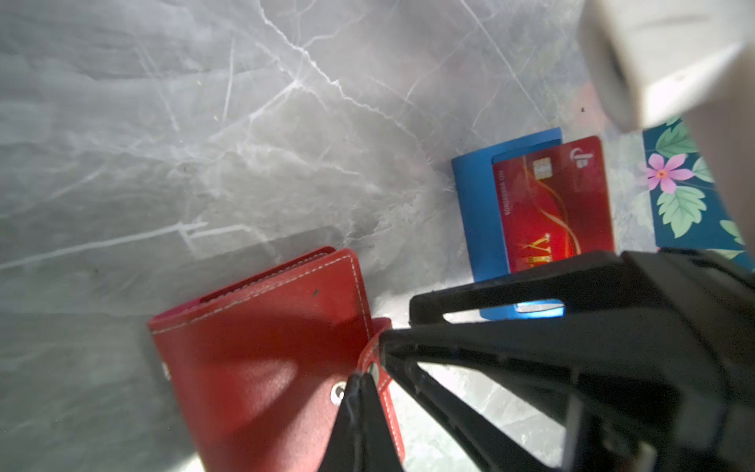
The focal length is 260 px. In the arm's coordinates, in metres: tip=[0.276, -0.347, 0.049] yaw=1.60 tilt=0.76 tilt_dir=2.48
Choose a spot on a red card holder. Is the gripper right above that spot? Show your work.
Red card holder: at (261, 347)
Spot straight below the gripper: (348, 369)
Error right in the image: about -0.035 m
Error up in the image: about 0.015 m
Image right, in the arm's axes = (cos(yaw), sin(yaw)) = (cos(1.60), sin(1.60)) = (-0.029, 1.000)
Image up, in the arm's axes = (-sin(yaw), cos(yaw)) = (-1.000, -0.029)
Move = error right * image right + error up * image up = -0.035 * (-0.029, 1.000) + 0.015 * (-1.000, -0.029) = (-0.014, -0.035) m
Goal = tip + move = (0.276, -0.347) + (-0.014, -0.035) = (0.262, -0.382) m
Length of the move = sqrt((-0.014)^2 + (-0.035)^2) = 0.038 m
Lined up (within 0.02 m)? 0.038 >= 0.02, so no
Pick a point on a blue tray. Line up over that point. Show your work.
Blue tray: at (474, 212)
Spot straight below the gripper: (348, 369)
Error right in the image: about 0.093 m
Error up in the image: about 0.071 m
Image right, in the arm's axes = (cos(yaw), sin(yaw)) = (cos(1.60), sin(1.60)) = (-0.029, 1.000)
Image up, in the arm's axes = (-sin(yaw), cos(yaw)) = (-1.000, -0.029)
Move = error right * image right + error up * image up = 0.093 * (-0.029, 1.000) + 0.071 * (-1.000, -0.029) = (-0.074, 0.091) m
Goal = tip + move = (0.276, -0.347) + (-0.074, 0.091) = (0.202, -0.256) m
Length of the move = sqrt((-0.074)^2 + 0.091^2) = 0.117 m
Lined up before the move (within 0.02 m)? 0.117 >= 0.02, so no
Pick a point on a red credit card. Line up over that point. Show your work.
Red credit card: at (551, 205)
Spot straight below the gripper: (348, 369)
Error right in the image: about 0.120 m
Error up in the image: about 0.073 m
Image right, in the arm's axes = (cos(yaw), sin(yaw)) = (cos(1.60), sin(1.60)) = (-0.029, 1.000)
Image up, in the arm's axes = (-sin(yaw), cos(yaw)) = (-1.000, -0.029)
Move = error right * image right + error up * image up = 0.120 * (-0.029, 1.000) + 0.073 * (-1.000, -0.029) = (-0.076, 0.118) m
Goal = tip + move = (0.276, -0.347) + (-0.076, 0.118) = (0.200, -0.229) m
Length of the move = sqrt((-0.076)^2 + 0.118^2) = 0.140 m
Lined up before the move (within 0.02 m)? 0.140 >= 0.02, so no
